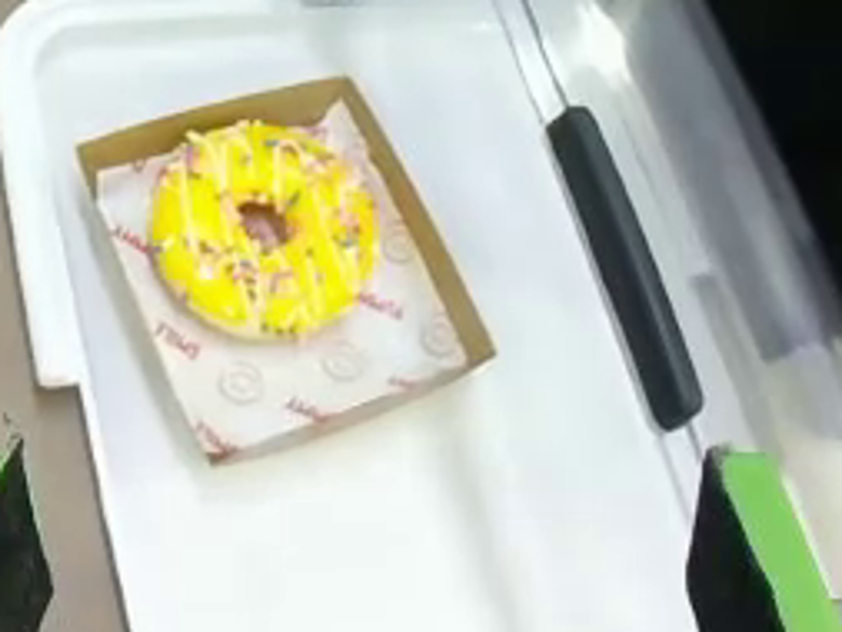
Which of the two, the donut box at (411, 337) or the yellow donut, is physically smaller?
the yellow donut
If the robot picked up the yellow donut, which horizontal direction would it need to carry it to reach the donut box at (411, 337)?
right
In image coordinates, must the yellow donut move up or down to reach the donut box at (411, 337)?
down
